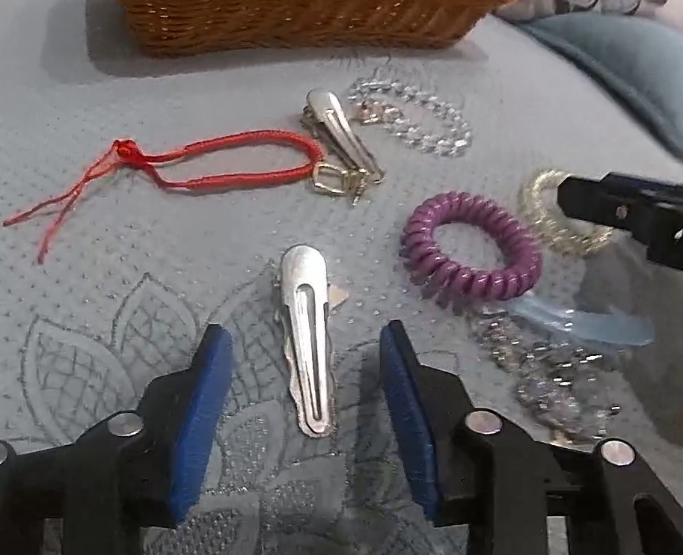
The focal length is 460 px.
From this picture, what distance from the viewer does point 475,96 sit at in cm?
26.6

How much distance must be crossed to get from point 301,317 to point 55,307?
2.97 inches

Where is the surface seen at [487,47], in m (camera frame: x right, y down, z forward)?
(0.134, -0.199, 0.358)

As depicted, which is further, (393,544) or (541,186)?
(541,186)

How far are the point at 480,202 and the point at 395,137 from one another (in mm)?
58

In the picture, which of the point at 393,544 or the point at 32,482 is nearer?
the point at 32,482

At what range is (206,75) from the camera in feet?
0.724

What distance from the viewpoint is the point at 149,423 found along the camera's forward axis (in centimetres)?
7.9

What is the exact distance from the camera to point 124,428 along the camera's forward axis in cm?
7.5

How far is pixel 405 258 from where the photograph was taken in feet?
0.534

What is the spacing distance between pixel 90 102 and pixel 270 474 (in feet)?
0.618

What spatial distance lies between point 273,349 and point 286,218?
0.053 m

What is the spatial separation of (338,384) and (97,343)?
0.230ft

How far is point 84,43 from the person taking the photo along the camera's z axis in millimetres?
231

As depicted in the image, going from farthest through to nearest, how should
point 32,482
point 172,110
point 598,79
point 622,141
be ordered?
point 598,79 → point 622,141 → point 172,110 → point 32,482

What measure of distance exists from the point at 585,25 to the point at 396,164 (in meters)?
0.433

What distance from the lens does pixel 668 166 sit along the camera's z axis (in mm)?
318

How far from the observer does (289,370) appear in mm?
127

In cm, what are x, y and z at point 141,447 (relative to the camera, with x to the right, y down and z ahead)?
(-3.5, 3.1, 7.3)

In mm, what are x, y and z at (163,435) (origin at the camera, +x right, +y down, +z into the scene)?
(-32, 30, 77)

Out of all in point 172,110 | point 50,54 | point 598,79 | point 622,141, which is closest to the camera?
point 172,110

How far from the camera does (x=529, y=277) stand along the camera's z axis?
150 millimetres

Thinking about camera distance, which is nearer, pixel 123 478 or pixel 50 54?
pixel 123 478
